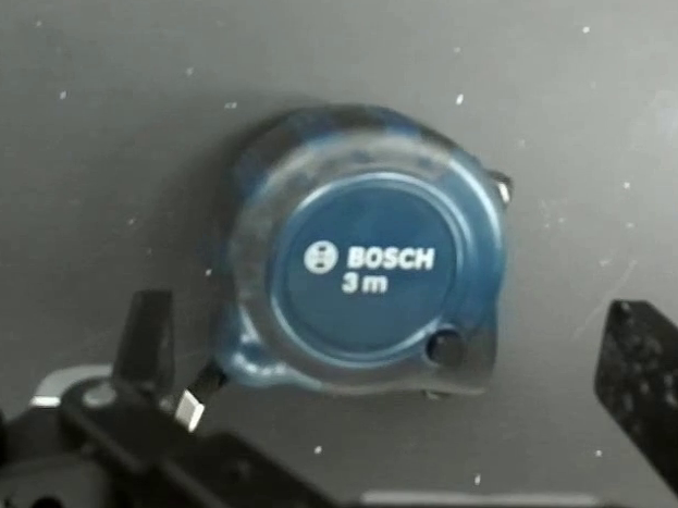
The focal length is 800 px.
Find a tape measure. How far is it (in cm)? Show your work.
Position in the image: (360, 269)
Endpoints: (352, 393), (374, 108)
Size in pixels = √((374 − 352)² + (393 − 108)²) = 286 px
Real size ≈ 5.8 cm
Distance = focal length × real size ÷ size in pixels = 800 × 5.8 ÷ 286 = 16.2 cm
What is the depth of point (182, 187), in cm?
18.6
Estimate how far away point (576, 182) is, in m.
0.198
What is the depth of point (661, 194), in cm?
20.2
